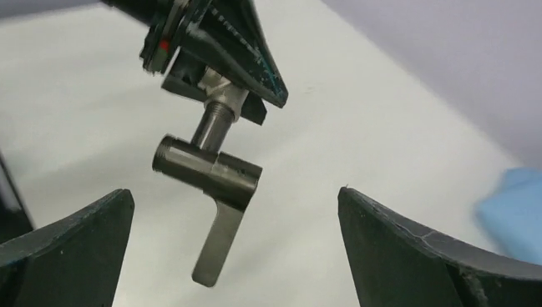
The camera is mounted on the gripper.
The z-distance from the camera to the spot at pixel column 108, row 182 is 0.418 m.
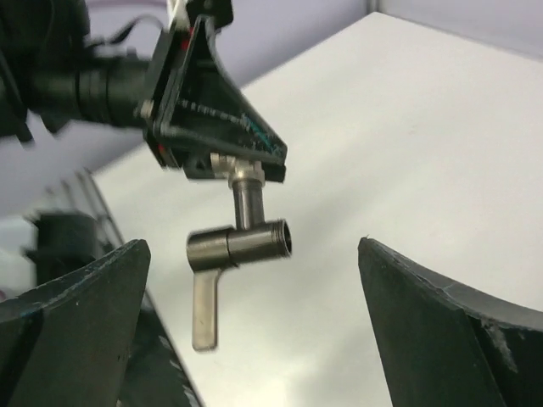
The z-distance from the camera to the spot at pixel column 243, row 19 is 0.698 m.
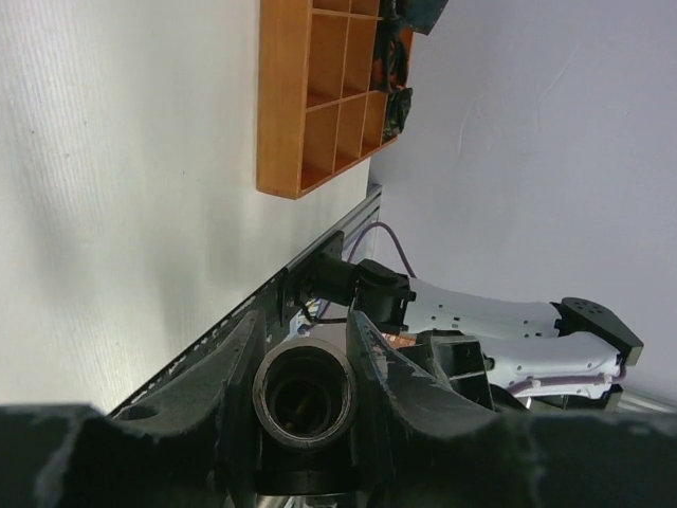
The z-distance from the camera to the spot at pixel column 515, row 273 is 0.879 m.
